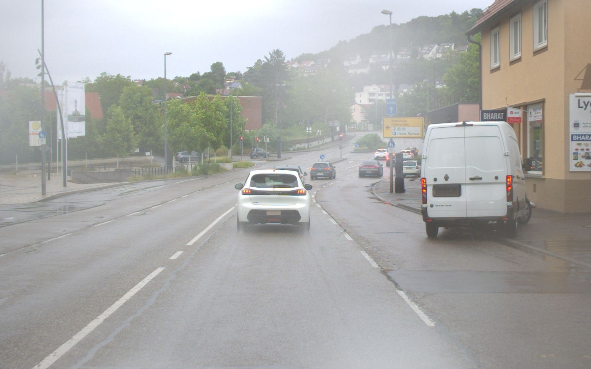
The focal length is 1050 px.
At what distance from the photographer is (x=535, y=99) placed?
3478 cm

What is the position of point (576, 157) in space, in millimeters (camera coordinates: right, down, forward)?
(8091, -667, 30117)

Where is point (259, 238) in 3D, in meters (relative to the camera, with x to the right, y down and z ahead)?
(-0.68, 1.15, 21.19)

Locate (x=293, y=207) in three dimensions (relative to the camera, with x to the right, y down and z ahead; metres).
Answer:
(-0.01, 0.60, 23.38)

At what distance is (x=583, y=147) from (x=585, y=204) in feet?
5.30

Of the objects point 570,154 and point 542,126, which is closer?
point 570,154

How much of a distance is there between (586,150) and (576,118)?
3.15 feet

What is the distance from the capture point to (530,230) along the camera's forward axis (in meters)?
24.3

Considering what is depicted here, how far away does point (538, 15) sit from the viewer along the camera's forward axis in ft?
113

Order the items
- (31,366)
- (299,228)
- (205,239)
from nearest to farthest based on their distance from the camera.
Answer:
(31,366) → (205,239) → (299,228)

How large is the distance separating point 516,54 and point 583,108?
8270mm

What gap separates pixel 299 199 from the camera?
23.5 meters

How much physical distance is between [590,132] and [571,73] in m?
1.80

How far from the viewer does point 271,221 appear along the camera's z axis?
2411cm

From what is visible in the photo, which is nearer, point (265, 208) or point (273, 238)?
point (273, 238)

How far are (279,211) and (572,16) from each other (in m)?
12.0

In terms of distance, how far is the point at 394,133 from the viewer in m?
59.1

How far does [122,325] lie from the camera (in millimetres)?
9980

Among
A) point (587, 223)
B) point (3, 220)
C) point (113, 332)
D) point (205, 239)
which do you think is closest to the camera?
point (113, 332)

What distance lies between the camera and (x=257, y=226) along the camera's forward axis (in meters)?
23.6

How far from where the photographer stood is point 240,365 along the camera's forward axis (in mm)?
8114

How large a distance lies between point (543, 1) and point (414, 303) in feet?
79.2

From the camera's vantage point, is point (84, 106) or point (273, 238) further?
point (84, 106)
